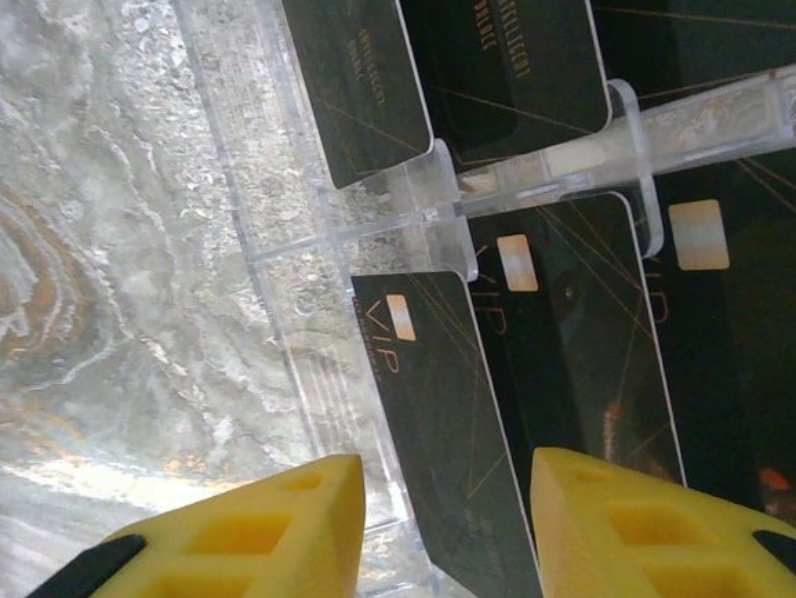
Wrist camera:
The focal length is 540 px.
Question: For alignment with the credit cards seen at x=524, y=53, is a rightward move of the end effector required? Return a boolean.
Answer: True

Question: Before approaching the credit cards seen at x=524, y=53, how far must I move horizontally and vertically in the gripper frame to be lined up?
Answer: Right by 1.2 cm / up by 6.7 cm

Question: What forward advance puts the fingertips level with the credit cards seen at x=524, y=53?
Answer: 2.4 cm

